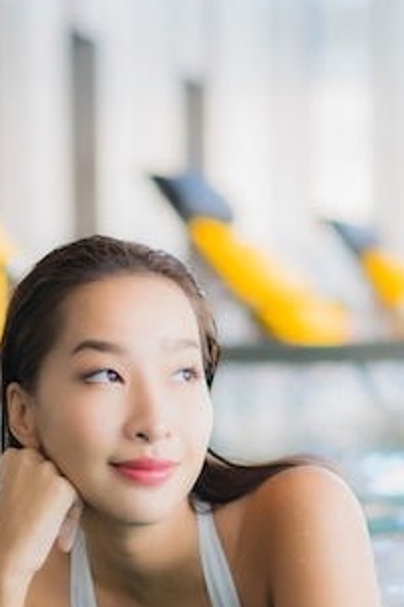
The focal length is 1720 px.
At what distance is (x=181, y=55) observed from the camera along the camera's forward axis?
11893 mm

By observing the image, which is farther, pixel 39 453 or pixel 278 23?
pixel 278 23

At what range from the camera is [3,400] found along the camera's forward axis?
1.93m

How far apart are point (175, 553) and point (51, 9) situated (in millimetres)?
8407

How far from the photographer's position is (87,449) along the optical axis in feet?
5.67

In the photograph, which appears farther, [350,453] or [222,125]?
[222,125]

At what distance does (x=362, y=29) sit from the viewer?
51.6ft

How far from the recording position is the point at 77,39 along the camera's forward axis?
10.5 m

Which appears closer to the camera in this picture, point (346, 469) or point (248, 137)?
point (346, 469)

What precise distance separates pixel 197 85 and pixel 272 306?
18.5ft

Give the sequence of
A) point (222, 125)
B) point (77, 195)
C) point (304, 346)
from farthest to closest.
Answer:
point (222, 125) → point (77, 195) → point (304, 346)

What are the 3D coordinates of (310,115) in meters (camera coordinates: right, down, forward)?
(0.93, -1.60, 14.74)

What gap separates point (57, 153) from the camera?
10.1 metres

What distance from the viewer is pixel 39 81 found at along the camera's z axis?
9.86 metres

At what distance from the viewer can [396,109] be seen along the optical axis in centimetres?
1609

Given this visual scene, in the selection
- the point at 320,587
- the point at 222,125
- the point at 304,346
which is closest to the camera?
the point at 320,587

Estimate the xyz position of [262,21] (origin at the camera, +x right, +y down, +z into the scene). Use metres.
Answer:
(0.48, -2.23, 13.71)

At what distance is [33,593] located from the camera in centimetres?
203

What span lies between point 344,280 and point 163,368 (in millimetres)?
13225

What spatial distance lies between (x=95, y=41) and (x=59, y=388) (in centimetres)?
896

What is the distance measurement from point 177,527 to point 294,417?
6748 millimetres

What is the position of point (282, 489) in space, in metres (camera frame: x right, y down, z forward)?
(0.09, 0.20, 1.82)

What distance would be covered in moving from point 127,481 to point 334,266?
13075mm
